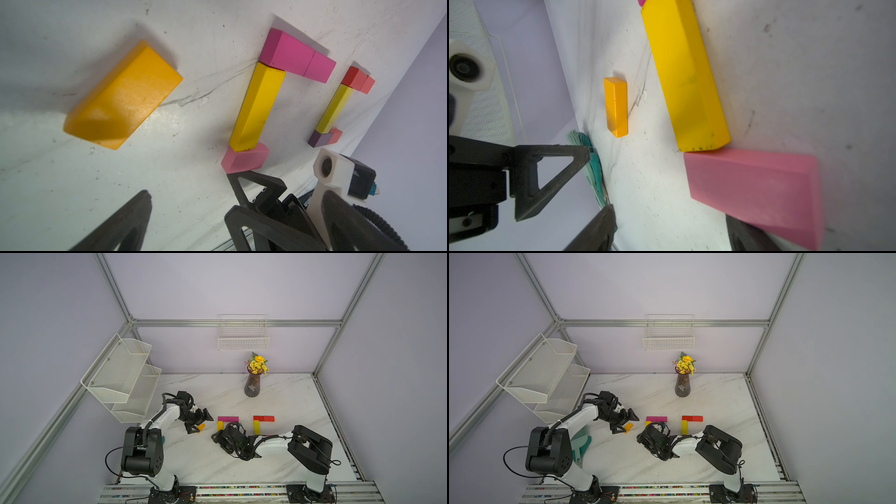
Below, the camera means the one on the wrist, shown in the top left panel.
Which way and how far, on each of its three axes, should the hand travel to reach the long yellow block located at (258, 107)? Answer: 0.8 in to the right, 0.3 in up, 3.4 in forward
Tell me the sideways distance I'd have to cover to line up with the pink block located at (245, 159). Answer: 0.3 in to the right
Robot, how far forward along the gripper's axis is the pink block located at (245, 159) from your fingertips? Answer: 3.4 in
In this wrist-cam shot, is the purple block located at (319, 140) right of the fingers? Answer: yes
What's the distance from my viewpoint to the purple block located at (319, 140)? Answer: 12.5 in
